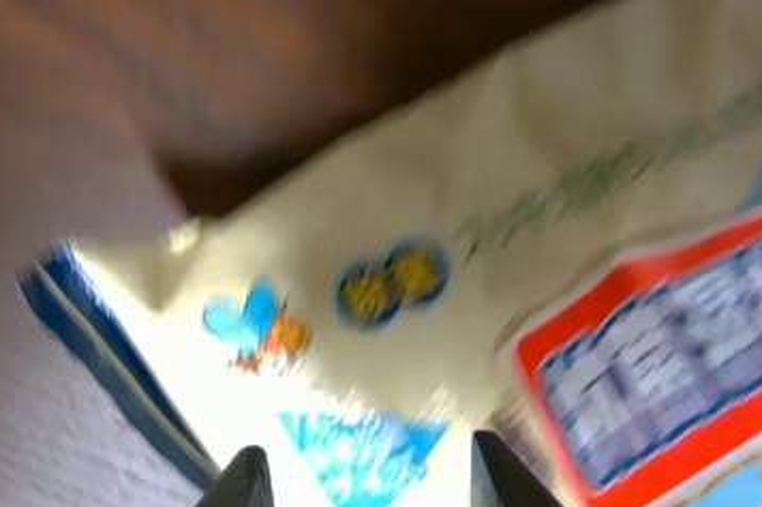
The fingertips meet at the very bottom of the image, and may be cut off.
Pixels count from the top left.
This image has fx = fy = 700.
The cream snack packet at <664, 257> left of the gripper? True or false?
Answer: False.
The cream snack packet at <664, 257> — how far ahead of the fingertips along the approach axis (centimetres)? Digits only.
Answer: 5.3
